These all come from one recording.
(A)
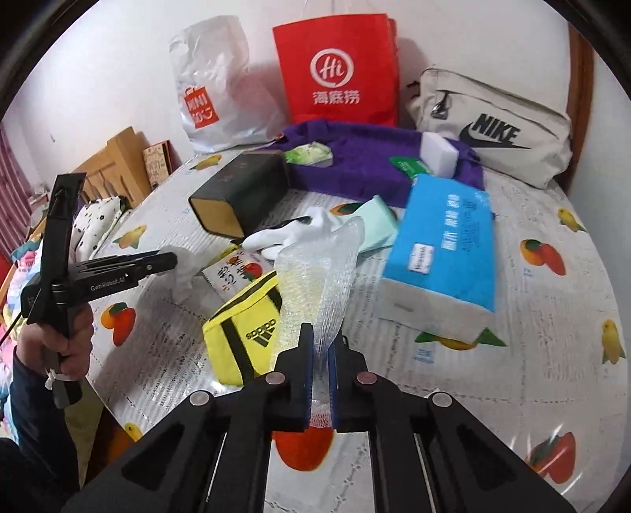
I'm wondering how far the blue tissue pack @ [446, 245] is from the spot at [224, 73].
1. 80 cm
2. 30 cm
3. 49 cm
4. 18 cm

3.

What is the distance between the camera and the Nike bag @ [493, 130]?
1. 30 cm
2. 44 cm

1.

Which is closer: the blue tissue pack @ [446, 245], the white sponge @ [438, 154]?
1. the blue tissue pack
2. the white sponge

1.

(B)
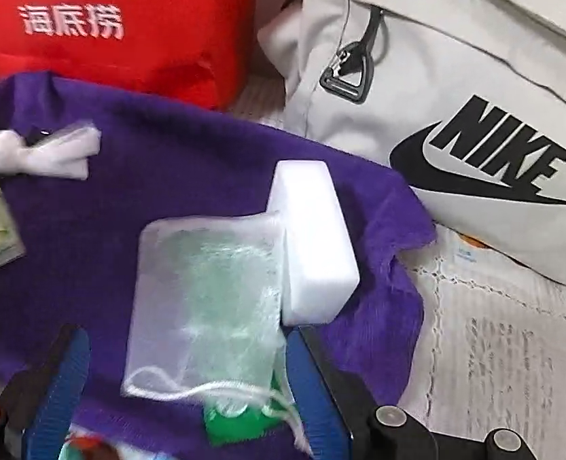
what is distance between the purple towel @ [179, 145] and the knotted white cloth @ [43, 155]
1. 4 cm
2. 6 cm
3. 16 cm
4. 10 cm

4.

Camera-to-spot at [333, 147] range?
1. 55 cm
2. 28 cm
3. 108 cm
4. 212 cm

2.

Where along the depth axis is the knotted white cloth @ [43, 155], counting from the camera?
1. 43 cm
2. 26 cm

2.

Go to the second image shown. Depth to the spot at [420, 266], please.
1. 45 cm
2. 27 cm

2.

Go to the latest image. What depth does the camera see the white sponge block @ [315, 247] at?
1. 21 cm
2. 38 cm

1.

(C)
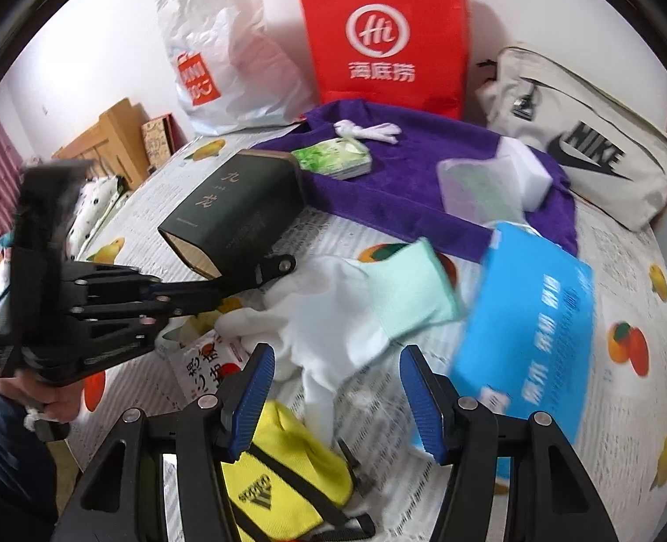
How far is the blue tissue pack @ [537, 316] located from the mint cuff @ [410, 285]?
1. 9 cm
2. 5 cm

1.

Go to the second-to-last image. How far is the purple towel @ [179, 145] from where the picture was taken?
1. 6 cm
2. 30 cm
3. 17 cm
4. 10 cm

2.

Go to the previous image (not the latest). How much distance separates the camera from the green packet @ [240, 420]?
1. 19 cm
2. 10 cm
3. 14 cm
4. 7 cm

1.

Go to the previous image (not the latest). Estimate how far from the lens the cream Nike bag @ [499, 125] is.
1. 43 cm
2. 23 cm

2.

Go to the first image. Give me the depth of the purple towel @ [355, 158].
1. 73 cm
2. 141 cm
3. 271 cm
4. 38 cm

4.

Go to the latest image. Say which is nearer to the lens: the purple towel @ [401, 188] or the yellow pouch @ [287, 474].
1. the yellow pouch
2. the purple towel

1.

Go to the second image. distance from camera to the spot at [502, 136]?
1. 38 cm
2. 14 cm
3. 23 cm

3.

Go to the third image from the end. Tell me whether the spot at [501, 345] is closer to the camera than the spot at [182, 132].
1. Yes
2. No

1.

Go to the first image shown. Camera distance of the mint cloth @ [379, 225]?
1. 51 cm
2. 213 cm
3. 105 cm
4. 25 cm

4.

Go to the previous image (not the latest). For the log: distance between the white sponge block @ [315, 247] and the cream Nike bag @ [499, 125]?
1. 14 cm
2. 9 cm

1.

